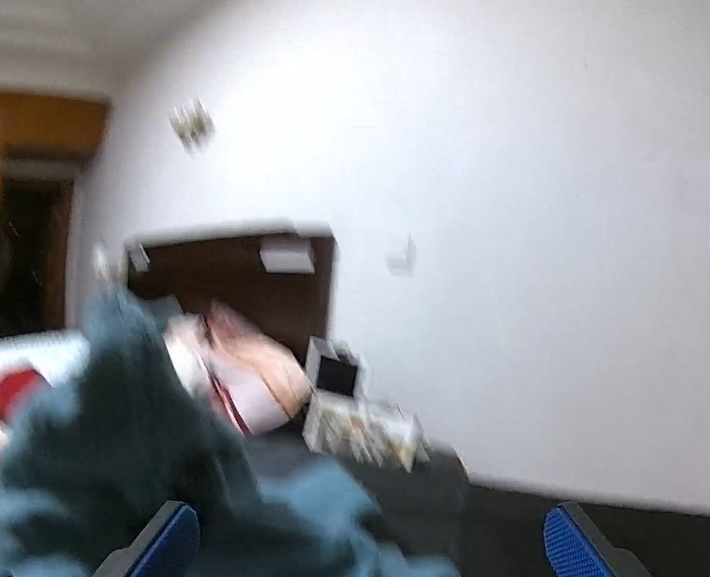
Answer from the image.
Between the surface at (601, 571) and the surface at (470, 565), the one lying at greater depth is the surface at (470, 565).
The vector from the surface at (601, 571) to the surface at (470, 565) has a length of 13.7 in.
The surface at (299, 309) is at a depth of 57.7 in.
